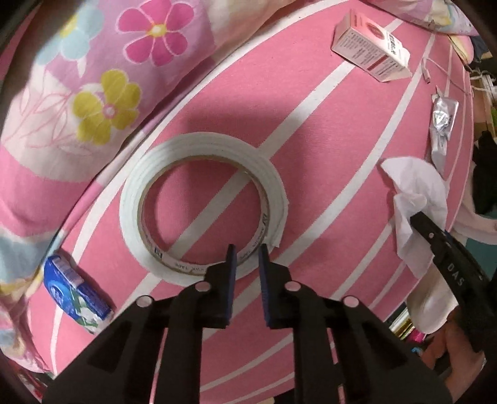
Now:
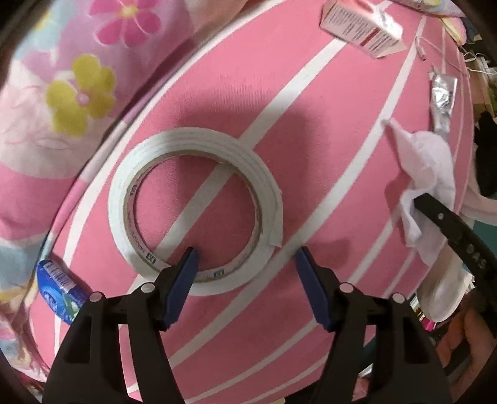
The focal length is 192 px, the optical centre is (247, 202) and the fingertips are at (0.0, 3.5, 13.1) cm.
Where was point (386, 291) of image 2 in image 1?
[376, 298]
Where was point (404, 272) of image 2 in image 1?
[394, 282]
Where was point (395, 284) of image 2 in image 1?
[385, 293]
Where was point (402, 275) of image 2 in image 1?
[392, 285]
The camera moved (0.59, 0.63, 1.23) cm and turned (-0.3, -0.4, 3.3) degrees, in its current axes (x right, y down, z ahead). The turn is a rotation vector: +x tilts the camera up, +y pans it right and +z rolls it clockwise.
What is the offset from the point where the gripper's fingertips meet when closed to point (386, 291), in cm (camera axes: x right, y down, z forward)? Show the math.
In image 1: (376, 298)
Lens distortion: too large to triangulate
Depth: about 13.7 cm
Right of the camera: about 13.7 cm
Down from the camera: about 8.8 cm
Offset = (right, down, depth) - fingertips = (13.7, 8.8, 13.7) - (0.0, 3.5, 13.1) = (13.7, 5.3, 0.6) cm
Between the fingers? no
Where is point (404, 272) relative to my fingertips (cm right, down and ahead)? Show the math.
In image 1: (394, 282)
Lens distortion: too large to triangulate
Depth: about 13.7 cm
Right of the camera: about 16.2 cm
Down from the camera: about 7.2 cm
Offset = (right, down, depth) - fingertips = (16.2, 7.2, 13.7) - (0.0, 3.5, 13.1) = (16.2, 3.7, 0.6) cm
Between the fingers? no
